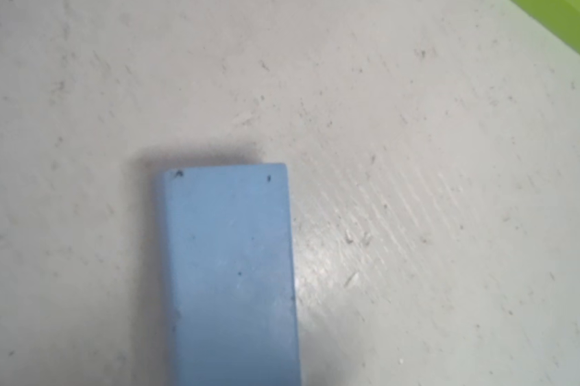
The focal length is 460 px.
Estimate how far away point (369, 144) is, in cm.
12.7
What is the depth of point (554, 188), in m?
0.15
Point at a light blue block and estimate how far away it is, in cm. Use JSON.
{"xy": [226, 226], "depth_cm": 9.7}
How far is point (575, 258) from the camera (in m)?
0.15
